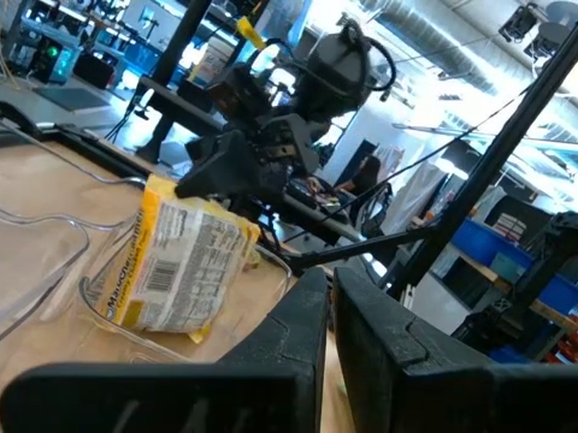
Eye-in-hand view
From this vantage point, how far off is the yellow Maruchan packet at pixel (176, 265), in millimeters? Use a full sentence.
From the lens, the yellow Maruchan packet at pixel (176, 265) is about 367 millimeters away.

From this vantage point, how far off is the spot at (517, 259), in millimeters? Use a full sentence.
From the lens, the spot at (517, 259) is about 2279 millimeters away.

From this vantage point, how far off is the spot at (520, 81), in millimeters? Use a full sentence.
From the lens, the spot at (520, 81) is about 4412 millimeters away.

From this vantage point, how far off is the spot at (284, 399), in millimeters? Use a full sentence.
From the lens, the spot at (284, 399) is about 34 millimeters away.

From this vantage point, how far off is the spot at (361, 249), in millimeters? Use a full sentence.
From the lens, the spot at (361, 249) is about 840 millimeters away.

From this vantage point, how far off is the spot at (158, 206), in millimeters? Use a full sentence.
From the lens, the spot at (158, 206) is about 335 millimeters away.

